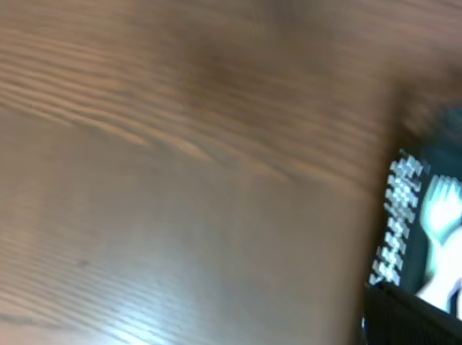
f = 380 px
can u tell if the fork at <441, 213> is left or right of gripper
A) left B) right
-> B
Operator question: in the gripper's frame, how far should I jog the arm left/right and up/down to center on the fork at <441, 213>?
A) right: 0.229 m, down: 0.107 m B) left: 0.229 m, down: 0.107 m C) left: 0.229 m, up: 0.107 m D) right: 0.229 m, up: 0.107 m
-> A
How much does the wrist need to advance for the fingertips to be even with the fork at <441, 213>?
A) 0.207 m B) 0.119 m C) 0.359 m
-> A
